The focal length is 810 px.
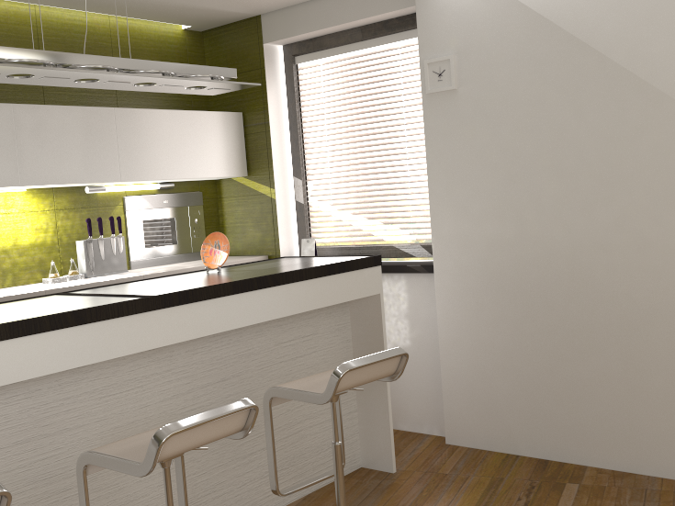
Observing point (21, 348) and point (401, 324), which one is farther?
point (401, 324)

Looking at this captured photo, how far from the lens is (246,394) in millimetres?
3682

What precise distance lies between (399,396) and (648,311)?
5.38ft

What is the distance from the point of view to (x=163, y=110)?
495 cm

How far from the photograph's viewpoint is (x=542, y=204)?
415 centimetres

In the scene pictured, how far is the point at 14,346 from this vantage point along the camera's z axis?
257 centimetres

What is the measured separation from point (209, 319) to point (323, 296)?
725 millimetres

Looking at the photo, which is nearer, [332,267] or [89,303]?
[89,303]

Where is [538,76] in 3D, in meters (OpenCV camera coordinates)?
(1.00, -0.88, 4.10)

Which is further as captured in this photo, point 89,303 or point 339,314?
point 339,314

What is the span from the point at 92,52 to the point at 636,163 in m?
3.20

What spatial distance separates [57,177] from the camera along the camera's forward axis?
4365mm

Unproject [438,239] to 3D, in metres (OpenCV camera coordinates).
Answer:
(0.56, -0.08, 4.55)

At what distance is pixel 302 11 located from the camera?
16.8ft

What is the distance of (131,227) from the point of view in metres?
5.14

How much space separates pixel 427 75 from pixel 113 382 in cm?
240

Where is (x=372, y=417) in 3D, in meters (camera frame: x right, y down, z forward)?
(0.18, 0.86, 4.27)

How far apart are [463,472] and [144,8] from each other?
323 centimetres

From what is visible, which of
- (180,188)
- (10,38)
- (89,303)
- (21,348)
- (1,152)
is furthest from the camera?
(180,188)

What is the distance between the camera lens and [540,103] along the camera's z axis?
4106 mm

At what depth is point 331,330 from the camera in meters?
4.17

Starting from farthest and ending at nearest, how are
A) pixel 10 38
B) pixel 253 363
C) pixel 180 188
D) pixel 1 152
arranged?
1. pixel 180 188
2. pixel 10 38
3. pixel 1 152
4. pixel 253 363

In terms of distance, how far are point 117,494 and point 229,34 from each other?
3.41 metres
